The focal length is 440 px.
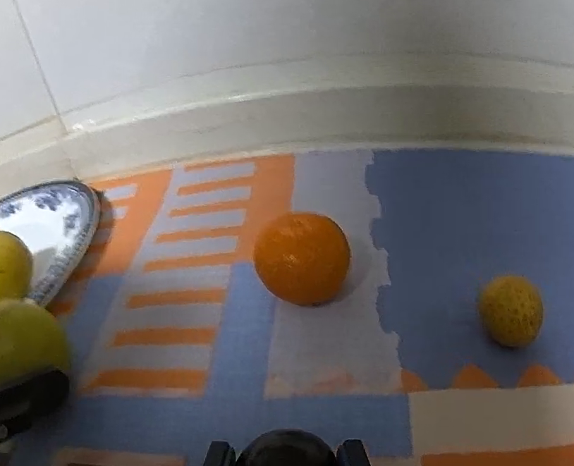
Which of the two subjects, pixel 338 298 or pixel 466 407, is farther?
pixel 338 298

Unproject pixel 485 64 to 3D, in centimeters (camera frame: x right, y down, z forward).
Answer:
(13.9, -12.9, 27.6)

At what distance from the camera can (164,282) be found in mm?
215

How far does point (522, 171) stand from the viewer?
0.821 feet

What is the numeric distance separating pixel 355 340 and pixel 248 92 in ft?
0.680

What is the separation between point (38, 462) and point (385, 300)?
0.163 meters

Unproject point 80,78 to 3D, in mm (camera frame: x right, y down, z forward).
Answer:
(-161, -133, 307)

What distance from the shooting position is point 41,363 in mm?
143

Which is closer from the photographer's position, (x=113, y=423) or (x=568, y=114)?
(x=113, y=423)

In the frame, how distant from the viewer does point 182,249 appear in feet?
0.768

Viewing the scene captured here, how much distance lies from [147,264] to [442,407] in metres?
0.167

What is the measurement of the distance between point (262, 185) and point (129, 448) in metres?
0.176

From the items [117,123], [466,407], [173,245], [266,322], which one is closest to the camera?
[466,407]

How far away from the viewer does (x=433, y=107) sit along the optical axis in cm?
28.9

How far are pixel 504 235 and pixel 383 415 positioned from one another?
122mm

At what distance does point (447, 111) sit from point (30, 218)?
321 millimetres

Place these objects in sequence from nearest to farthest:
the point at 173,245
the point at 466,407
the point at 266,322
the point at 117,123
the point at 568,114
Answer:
the point at 466,407 → the point at 266,322 → the point at 173,245 → the point at 568,114 → the point at 117,123

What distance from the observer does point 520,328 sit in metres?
0.141

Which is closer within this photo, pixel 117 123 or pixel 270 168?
pixel 270 168

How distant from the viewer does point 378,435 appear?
13.1 centimetres

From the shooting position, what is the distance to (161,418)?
5.87 inches

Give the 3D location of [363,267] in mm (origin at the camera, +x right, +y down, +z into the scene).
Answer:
(36, 16, 201)

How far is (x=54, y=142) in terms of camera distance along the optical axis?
0.330m
